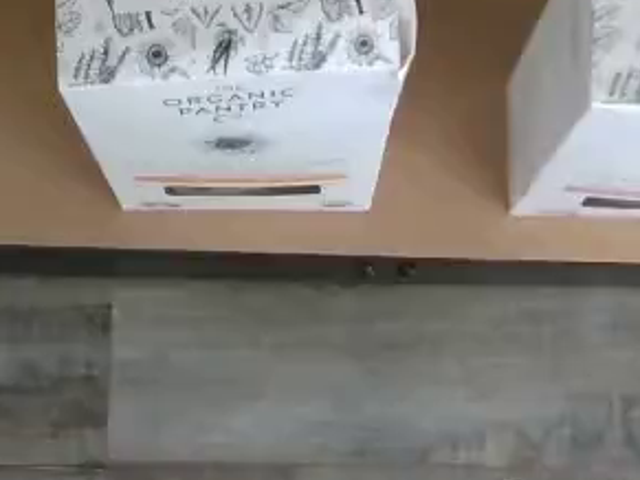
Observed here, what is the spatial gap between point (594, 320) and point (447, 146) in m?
0.130

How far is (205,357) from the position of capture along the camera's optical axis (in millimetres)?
693

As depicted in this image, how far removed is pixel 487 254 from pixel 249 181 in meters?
0.127

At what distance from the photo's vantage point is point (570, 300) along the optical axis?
70.1 centimetres

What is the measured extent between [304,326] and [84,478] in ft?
0.460

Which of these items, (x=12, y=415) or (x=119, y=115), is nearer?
(x=119, y=115)

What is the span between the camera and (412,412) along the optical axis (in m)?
0.687

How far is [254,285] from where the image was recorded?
70.3cm

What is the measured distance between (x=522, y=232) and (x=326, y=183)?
0.344 ft

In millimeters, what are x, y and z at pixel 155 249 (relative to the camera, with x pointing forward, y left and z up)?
(636, 79, -4)

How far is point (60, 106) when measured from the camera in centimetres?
64.7

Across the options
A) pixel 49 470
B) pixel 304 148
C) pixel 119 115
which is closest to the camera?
pixel 119 115

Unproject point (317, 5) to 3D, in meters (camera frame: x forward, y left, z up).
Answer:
(0.459, 0.001, 0.079)

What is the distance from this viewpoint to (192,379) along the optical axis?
0.690 metres

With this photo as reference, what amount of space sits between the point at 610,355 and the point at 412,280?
10.6 centimetres

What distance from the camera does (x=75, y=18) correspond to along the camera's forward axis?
46.1 cm

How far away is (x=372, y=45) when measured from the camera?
46.0cm

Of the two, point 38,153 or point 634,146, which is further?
point 38,153

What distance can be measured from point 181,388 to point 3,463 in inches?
4.00

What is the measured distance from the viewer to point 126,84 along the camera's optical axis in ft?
1.506

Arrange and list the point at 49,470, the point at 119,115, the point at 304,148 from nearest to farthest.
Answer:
1. the point at 119,115
2. the point at 304,148
3. the point at 49,470

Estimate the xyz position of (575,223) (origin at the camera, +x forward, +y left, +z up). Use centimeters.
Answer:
(63.1, -11.7, 0.7)

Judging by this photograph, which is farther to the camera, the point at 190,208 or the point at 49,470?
the point at 49,470
